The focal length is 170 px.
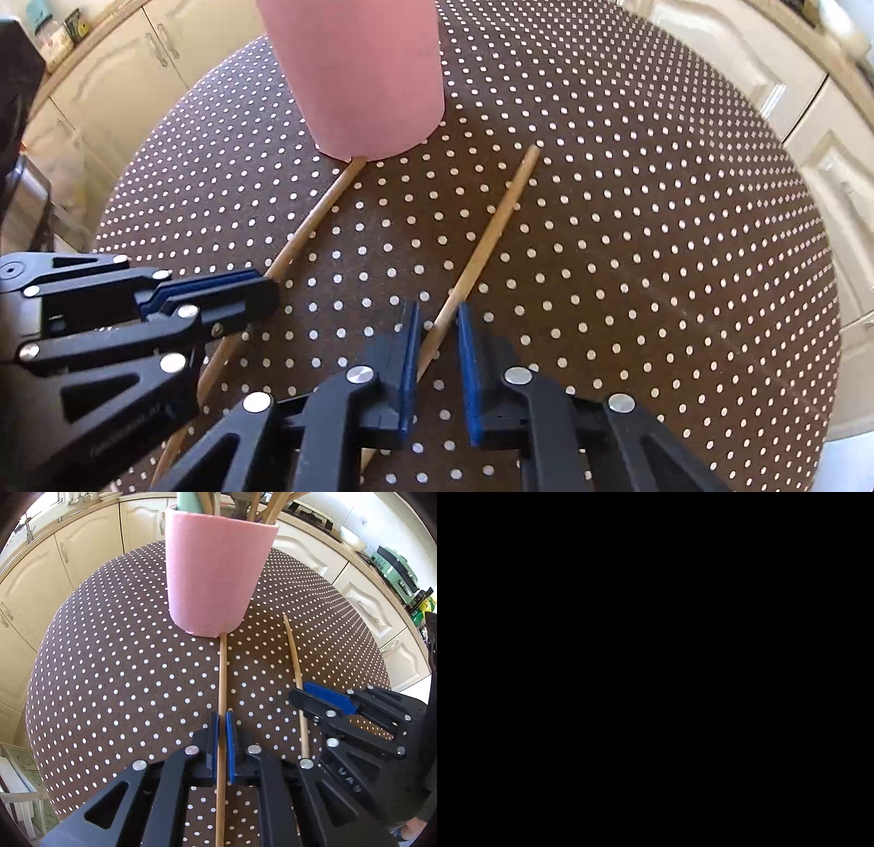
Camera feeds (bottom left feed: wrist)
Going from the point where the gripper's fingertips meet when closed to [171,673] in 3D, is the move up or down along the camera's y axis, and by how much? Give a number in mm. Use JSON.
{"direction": "up", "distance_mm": 36}

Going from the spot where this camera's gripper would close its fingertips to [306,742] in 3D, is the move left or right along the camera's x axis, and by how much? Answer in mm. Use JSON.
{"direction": "right", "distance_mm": 76}

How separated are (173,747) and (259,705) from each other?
0.252 ft

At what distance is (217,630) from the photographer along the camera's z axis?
0.487ft

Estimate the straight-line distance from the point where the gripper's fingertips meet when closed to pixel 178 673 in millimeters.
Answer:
49

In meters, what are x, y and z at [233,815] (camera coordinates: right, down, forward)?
(0.011, 0.107, 0.095)

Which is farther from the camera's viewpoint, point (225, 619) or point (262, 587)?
point (262, 587)

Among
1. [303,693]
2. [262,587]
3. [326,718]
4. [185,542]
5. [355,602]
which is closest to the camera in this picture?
[185,542]

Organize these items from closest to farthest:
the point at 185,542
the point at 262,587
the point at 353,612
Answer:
1. the point at 185,542
2. the point at 262,587
3. the point at 353,612

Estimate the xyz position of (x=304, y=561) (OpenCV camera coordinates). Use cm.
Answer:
(32.4, -43.3, 47.4)

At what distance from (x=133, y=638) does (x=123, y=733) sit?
0.279 feet

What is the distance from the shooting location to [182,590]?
113mm

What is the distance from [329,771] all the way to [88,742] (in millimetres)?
169

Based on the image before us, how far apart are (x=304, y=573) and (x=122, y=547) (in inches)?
45.64

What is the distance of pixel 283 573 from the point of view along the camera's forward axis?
237 millimetres

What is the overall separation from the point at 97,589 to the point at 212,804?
10.63 inches

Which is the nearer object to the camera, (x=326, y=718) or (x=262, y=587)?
(x=326, y=718)

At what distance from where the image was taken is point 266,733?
0.418 ft

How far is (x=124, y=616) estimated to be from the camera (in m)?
0.148

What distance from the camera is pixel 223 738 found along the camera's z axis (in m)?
0.114

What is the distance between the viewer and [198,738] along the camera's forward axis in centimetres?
9.0

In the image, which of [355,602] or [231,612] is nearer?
[231,612]

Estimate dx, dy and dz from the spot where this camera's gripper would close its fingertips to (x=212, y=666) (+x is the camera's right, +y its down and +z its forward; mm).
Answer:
(-6, -42, 13)

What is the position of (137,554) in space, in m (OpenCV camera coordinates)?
(-0.137, -0.200, 0.199)

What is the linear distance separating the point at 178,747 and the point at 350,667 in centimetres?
22.8

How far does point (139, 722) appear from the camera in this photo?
0.113 metres
